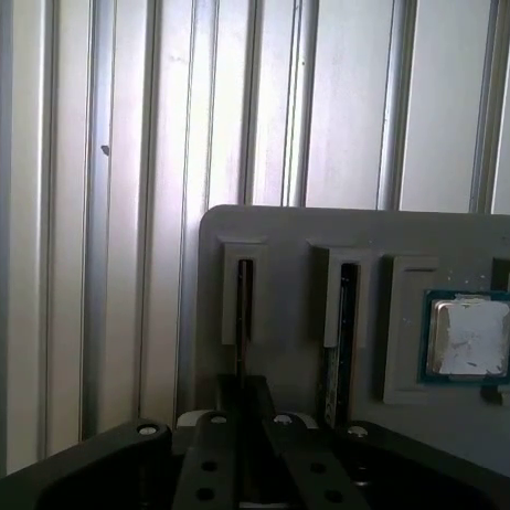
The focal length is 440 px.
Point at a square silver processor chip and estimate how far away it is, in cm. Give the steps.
Position in the image: (469, 326)
Edges: (466, 379), (473, 296)
Size in the image = √((473 - 466)² + (379 - 296)²) = 83 px
Physical size ≈ 3.2 cm
Depth = focal length · physical size / size in the image = 440 · 3.2 / 83 = 17.0 cm
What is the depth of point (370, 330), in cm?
17.3
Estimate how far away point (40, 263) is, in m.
0.18
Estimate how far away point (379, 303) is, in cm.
17.1
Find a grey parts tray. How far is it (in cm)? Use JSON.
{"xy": [408, 254], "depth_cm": 17.0}
